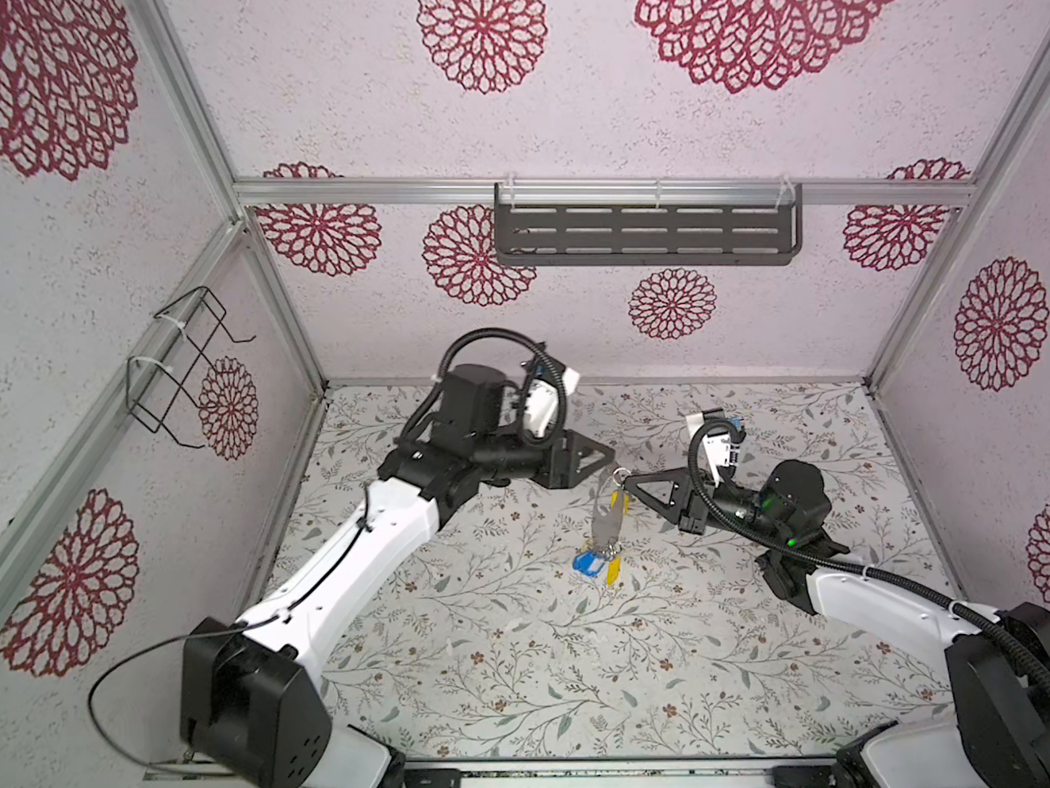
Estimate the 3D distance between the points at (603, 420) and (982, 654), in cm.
80.1
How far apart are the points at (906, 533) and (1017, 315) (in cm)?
38.3
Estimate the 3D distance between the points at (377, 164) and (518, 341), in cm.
54.9
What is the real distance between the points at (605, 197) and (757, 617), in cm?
70.4
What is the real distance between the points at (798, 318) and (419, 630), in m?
0.907
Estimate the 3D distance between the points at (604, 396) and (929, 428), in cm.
62.0
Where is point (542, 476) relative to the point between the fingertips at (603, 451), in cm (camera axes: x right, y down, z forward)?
-7.5, 2.7, -6.8
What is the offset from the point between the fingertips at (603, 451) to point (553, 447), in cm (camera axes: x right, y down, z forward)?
-6.0, -0.7, -9.2
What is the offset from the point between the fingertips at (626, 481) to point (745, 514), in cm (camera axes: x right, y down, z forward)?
13.6, 3.6, -4.3
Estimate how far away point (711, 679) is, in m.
0.859
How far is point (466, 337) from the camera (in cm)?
58.8
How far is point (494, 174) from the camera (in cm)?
93.7
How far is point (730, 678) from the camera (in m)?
0.860
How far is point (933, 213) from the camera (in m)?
1.000
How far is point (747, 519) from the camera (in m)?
0.692
